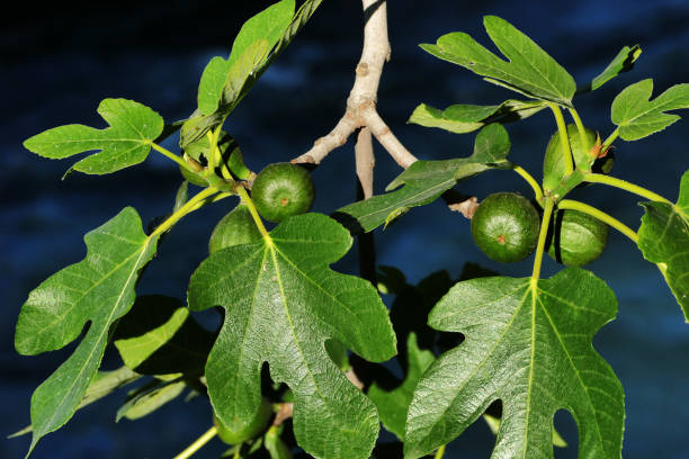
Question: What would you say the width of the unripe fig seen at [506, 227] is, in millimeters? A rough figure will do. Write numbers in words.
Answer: thirty-nine millimetres

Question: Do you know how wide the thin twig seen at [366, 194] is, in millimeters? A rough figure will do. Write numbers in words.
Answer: eleven millimetres

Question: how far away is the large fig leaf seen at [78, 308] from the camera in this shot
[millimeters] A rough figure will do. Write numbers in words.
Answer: five hundred ninety-eight millimetres

